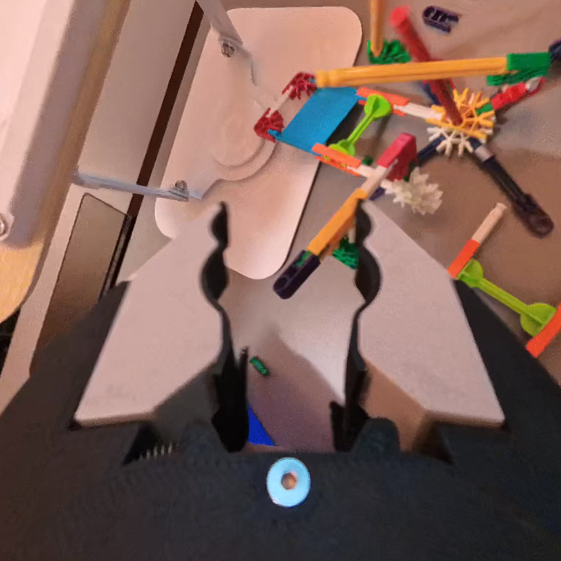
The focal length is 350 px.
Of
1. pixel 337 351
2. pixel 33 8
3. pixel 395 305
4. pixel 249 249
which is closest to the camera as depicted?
pixel 395 305

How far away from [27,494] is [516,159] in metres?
0.247

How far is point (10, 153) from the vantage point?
0.139m

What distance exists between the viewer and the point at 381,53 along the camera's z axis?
185 millimetres

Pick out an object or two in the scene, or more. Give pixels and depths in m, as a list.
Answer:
- orange rod (339, 223): 0.156 m
- rod-and-connector toy model (411, 69): 0.127 m

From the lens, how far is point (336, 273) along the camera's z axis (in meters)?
0.256

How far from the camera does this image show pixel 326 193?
0.260m

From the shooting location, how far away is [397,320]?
80 mm

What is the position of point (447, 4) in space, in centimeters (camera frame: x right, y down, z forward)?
(11.4, -18.7, 21.0)

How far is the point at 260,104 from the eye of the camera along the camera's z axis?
0.281 m

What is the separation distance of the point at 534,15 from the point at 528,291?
164mm

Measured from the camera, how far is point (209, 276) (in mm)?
99

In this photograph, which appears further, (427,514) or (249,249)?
(249,249)

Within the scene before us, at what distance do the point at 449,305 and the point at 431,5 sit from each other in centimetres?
23.8

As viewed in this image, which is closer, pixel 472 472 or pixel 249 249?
pixel 472 472

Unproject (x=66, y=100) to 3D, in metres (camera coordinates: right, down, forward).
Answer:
(-0.091, -0.079, 0.145)

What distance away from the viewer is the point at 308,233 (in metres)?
0.268

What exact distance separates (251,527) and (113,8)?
0.638 ft
